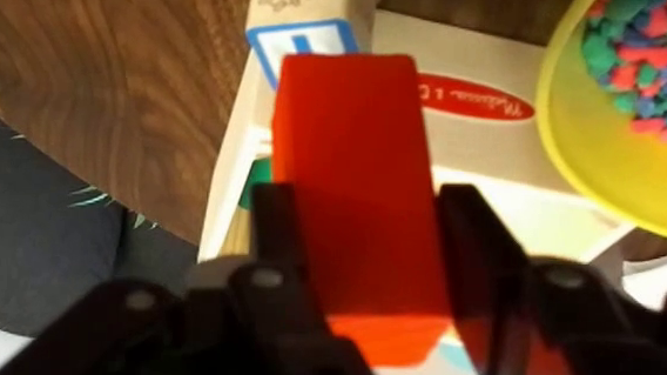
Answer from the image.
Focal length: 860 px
pixel 32,95–the orange block at pixel 363,180 distance - 9.6 inches
depth of the orange block at pixel 363,180 - 6.7 inches
pixel 32,95 depth estimate - 14.4 inches
